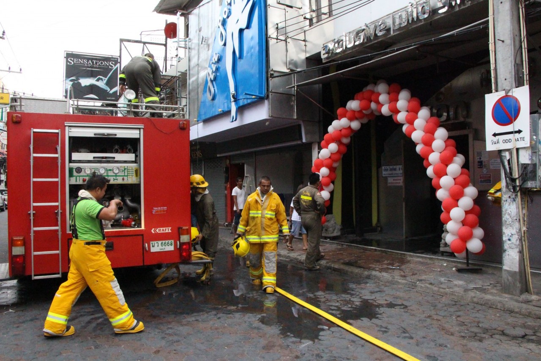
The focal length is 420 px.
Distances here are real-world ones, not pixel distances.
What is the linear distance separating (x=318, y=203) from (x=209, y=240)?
79.5 inches

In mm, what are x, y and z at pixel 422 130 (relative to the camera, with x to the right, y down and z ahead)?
(2752, -896, 7633)

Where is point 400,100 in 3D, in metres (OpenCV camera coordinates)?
(2.51, -1.54, 8.12)

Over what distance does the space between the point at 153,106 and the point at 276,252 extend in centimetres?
291

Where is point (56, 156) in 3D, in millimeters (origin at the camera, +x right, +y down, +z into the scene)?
(-2846, -315, 5613)

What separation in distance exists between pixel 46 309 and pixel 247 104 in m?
7.12

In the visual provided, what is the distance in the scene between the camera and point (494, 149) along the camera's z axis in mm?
5707

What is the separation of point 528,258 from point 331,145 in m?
4.71

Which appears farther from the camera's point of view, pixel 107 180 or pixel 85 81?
pixel 85 81

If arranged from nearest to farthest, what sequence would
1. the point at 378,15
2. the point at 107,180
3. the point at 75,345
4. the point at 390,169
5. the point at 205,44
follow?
the point at 75,345 → the point at 107,180 → the point at 378,15 → the point at 390,169 → the point at 205,44

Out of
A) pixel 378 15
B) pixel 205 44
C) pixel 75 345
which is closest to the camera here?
pixel 75 345

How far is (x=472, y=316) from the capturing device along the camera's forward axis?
517cm

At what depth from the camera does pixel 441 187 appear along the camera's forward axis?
7.04 m

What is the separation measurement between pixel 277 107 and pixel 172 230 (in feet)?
17.2

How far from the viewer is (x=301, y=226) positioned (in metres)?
10.6

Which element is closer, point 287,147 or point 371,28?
point 371,28

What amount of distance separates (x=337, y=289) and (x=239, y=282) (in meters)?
1.66

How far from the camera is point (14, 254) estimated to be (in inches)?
211

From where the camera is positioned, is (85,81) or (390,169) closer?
(390,169)

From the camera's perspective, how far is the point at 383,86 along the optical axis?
8.55 metres

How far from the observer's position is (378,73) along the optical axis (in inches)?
408

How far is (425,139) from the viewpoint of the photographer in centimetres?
738

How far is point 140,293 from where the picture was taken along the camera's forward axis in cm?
630
